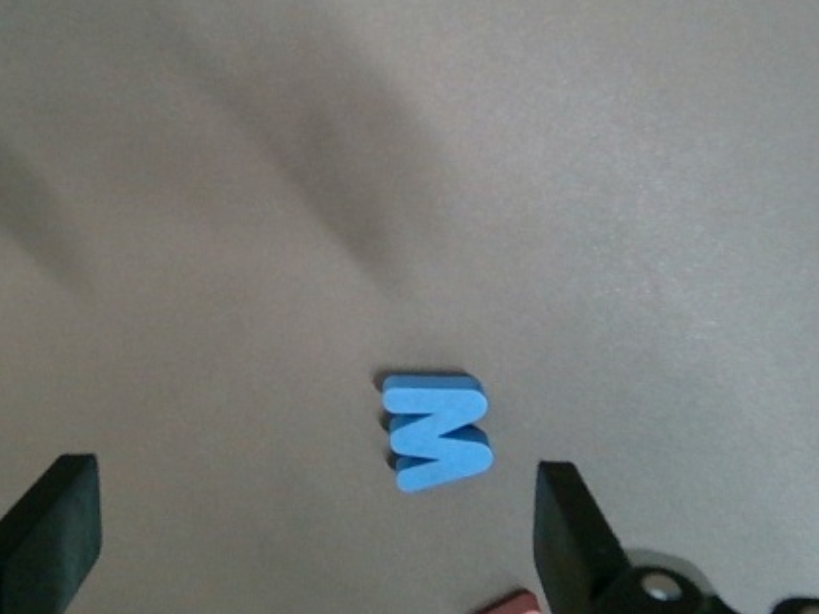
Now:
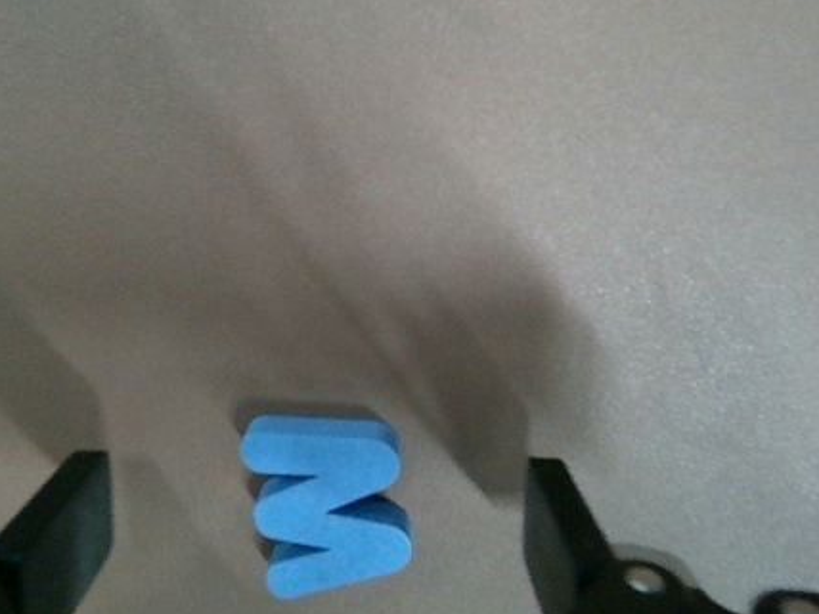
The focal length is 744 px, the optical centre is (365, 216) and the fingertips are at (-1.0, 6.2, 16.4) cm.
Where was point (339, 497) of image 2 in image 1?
[446, 426]
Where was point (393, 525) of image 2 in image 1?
[480, 442]
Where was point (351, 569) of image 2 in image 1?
[453, 471]
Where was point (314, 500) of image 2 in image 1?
[430, 429]
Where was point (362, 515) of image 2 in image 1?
[461, 437]
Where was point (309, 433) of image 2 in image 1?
[425, 386]
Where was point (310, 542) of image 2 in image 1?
[426, 455]
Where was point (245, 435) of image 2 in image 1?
[383, 389]
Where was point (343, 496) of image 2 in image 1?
[449, 426]
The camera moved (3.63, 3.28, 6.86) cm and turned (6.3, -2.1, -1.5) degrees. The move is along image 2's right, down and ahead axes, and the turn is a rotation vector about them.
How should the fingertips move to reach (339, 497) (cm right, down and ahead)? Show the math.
Same point in image 1: (446, 426)
Lens distortion: small
Corrected for the turn = (446, 426) rotated by (-6.3, 2.1, 1.5) degrees = (471, 521)
Shift in x = 471 - 339 = 132 px
Pixels from centre = 471 - 365 = 106 px
Depth = (focal length * move right - pixels from centre * move ahead) / shift = (744 * 3.63 - 106 * 6.86) / 132 = (2700.72 - 727.16) / 132 = 1973.56 / 132 = 15.0 cm
Right of the camera = (x - centre x) * depth / focal length = (339 - 365) * 15.0 / 744 = -0.5 cm
Down from the camera = (y - centre y) * depth / focal length = (497 - 216) * 15.0 / 744 = 5.7 cm
Offset = (right, down, depth) - fingertips = (-0.5, 5.7, 15.0) - (-1.0, 6.2, 16.4) = (0.5, -0.5, -1.4) cm
Would the fingertips close on that exact spot? yes
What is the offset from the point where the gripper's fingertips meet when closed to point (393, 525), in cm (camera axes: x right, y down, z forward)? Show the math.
Same point in image 1: (480, 442)
Lens distortion: small
Corrected for the turn = (480, 442) rotated by (-6.3, 2.1, 1.5) degrees = (506, 540)
Shift in x = 506 - 393 = 113 px
Pixels from centre = 506 - 365 = 141 px
Depth = (focal length * move right - pixels from centre * move ahead) / shift = (744 * 3.63 - 141 * 6.86) / 113 = (2700.72 - 967.26) / 113 = 1733.46 / 113 = 15.3 cm
Right of the camera = (x - centre x) * depth / focal length = (393 - 365) * 15.3 / 744 = 0.6 cm
Down from the camera = (y - centre y) * depth / focal length = (525 - 216) * 15.3 / 744 = 6.4 cm
Offset = (right, down, depth) - fingertips = (0.6, 6.4, 15.3) - (-1.0, 6.2, 16.4) = (1.6, 0.2, -1.1) cm
Would the fingertips close on that exact spot? yes
